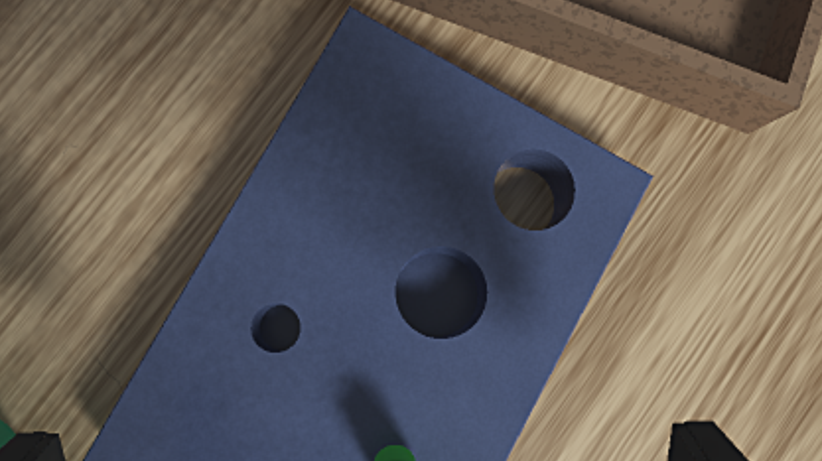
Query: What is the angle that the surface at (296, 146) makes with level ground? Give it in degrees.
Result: 0
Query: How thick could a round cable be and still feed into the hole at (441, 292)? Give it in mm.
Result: 21
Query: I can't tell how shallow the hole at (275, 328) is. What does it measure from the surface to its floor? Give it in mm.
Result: 11
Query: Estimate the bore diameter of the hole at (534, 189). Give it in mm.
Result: 19
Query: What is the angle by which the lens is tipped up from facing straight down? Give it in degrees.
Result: 8
